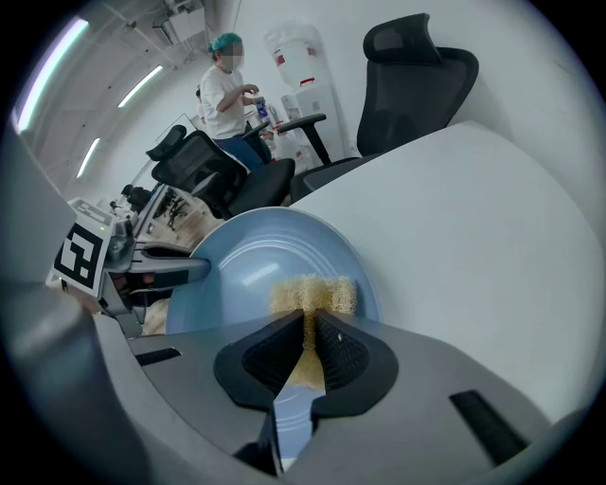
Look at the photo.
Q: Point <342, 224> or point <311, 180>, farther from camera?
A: Point <311, 180>
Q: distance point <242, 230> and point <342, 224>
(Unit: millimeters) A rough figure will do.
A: 129 mm
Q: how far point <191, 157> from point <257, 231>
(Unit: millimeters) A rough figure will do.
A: 1110 mm
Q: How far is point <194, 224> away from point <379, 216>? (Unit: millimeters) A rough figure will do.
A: 2593 mm
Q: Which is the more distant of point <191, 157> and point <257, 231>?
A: Point <191, 157>
